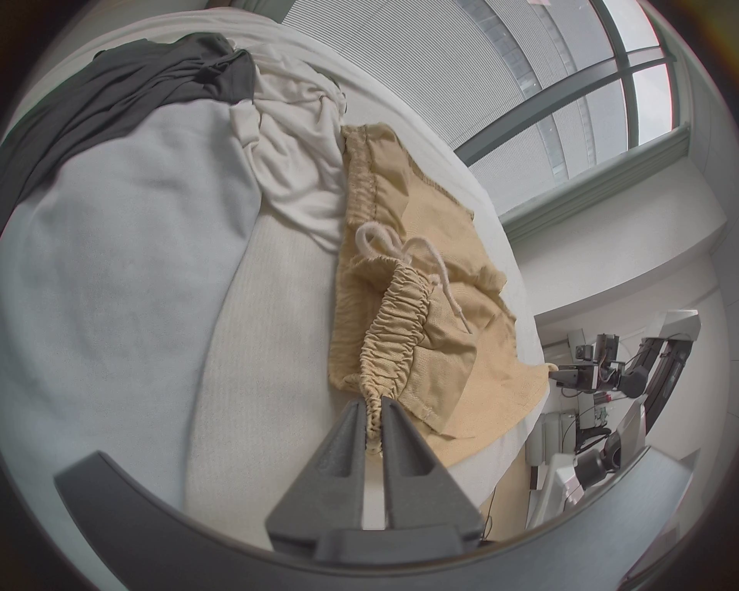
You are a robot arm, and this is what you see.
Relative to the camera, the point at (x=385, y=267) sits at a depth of 120 mm.
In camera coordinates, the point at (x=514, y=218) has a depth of 1439 mm.
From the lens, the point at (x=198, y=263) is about 86 mm away.
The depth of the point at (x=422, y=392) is 104 mm.
